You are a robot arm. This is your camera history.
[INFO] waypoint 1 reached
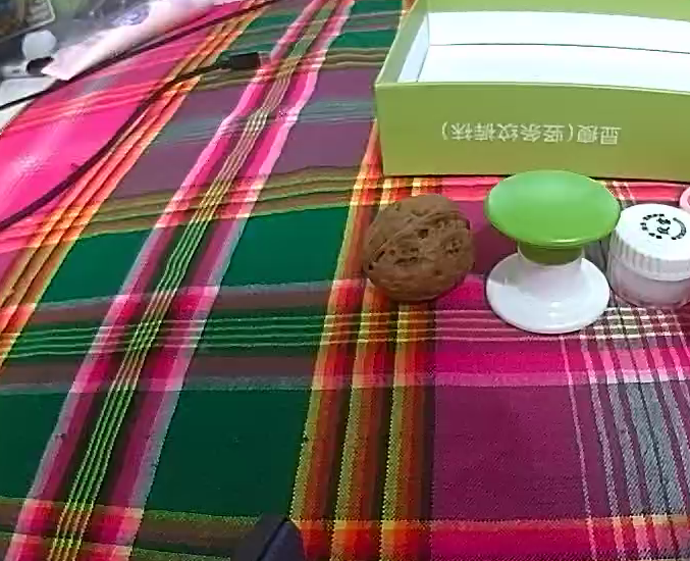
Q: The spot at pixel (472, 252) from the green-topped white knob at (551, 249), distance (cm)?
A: 2.4 centimeters
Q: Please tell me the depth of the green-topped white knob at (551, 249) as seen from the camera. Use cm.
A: 14.5 centimeters
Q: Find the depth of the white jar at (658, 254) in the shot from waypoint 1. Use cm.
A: 14.3 centimeters
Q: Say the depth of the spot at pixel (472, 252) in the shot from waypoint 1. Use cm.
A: 16.3 centimeters
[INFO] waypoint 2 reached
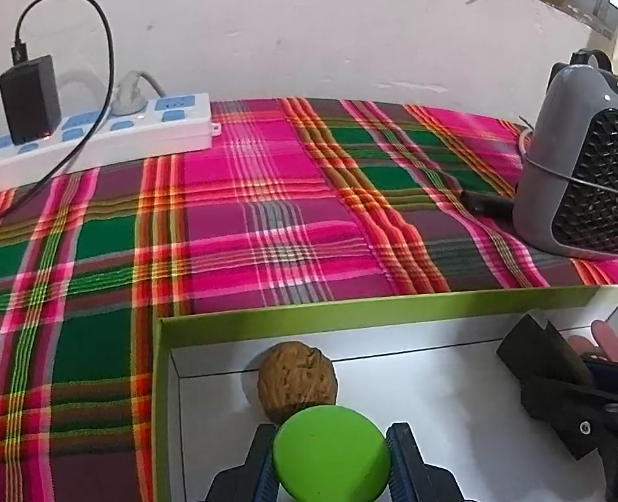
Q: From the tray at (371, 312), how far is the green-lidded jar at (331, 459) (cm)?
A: 6.0 centimeters
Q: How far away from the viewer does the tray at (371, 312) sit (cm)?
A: 14.2 centimeters
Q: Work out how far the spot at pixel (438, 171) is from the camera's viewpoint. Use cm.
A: 31.1 centimeters
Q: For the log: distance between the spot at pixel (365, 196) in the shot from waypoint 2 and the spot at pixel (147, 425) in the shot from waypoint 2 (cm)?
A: 19.1 centimeters
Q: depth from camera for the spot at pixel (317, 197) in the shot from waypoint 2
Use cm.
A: 25.7 centimeters
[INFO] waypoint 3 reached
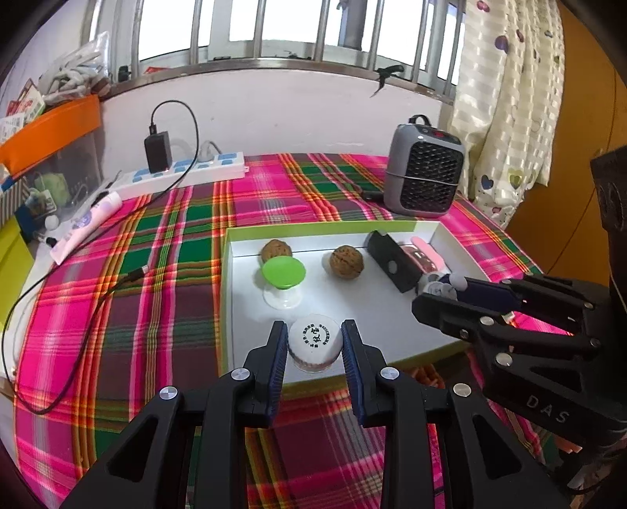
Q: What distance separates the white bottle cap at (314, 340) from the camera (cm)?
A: 11.0 centimeters
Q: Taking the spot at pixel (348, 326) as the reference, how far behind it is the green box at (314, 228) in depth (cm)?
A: 11.5 centimeters
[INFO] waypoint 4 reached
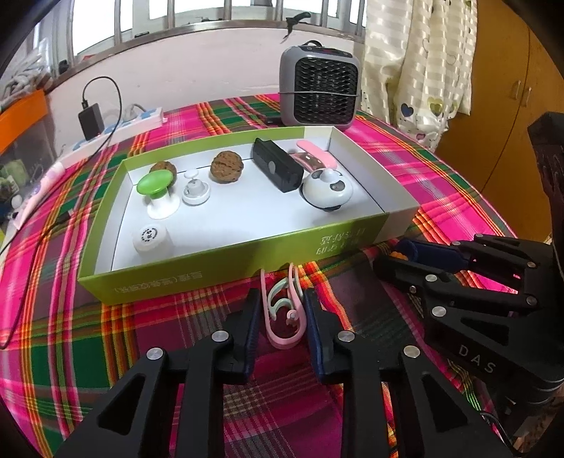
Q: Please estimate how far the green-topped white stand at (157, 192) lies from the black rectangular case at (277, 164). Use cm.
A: 10.5 centimeters
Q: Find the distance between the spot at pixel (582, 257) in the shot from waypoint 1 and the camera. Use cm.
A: 15.6 centimeters
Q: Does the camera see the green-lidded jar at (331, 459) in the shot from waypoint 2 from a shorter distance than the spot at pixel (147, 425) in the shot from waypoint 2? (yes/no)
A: Yes
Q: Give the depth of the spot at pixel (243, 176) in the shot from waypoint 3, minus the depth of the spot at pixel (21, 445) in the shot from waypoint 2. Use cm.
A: 25.7 centimeters
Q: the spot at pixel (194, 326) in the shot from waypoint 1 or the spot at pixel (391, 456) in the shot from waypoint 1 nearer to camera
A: The spot at pixel (391, 456) in the shot from waypoint 1
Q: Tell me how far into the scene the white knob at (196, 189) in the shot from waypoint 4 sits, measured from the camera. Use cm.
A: 16.3 centimeters
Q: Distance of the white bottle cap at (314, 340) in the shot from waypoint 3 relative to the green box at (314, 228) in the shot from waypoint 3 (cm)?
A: 13.7 centimeters
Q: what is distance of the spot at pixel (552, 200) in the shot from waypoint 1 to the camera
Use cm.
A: 14.8 centimeters
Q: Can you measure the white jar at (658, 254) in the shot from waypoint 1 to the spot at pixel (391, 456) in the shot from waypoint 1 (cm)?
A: 8.3 centimeters
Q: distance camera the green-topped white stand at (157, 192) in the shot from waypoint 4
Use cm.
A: 15.1 centimeters
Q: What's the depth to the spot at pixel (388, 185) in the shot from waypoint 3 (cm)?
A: 30.1 centimeters
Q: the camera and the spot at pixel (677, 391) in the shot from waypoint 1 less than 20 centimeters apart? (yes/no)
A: Yes
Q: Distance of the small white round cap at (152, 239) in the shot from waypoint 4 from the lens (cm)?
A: 12.6 centimeters
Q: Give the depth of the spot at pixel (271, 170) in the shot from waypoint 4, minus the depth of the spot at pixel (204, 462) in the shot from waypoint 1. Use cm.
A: 5.0 centimeters
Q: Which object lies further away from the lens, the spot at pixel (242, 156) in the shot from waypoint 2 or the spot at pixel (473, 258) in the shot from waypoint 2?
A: The spot at pixel (242, 156) in the shot from waypoint 2
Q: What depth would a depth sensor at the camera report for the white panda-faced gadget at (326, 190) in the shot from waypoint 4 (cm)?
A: 17.1 centimeters
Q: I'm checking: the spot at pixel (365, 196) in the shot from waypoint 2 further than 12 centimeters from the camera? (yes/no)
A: Yes
